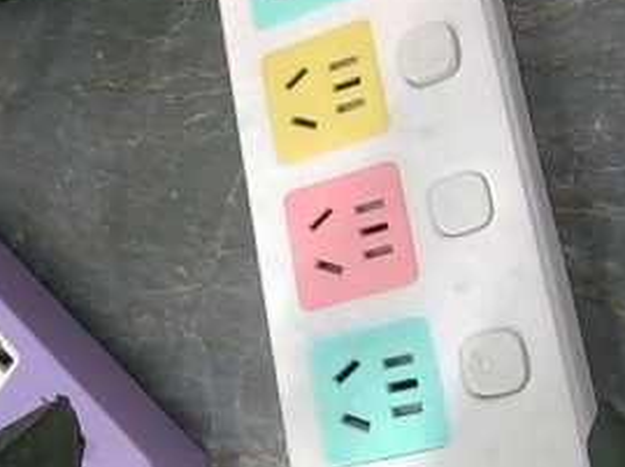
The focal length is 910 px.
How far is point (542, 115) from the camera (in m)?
0.256
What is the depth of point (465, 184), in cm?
23.0
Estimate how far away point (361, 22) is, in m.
0.248
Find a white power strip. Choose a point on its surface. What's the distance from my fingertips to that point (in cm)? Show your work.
Where the fingertips would meet: at (335, 428), depth ≈ 14.9 cm
White power strip: at (435, 391), depth ≈ 22.6 cm
Forward = object depth - fingertip depth = 22.6 - 14.9 = 7.7 cm
Right of the fingertips ≈ 2.4 cm
Down from the fingertips ≈ 0.2 cm
Distance = sqrt(forward^2 + right^2 + down^2) = sqrt(7.7^2 + 2.4^2 + 0.2^2) = 8.1 cm
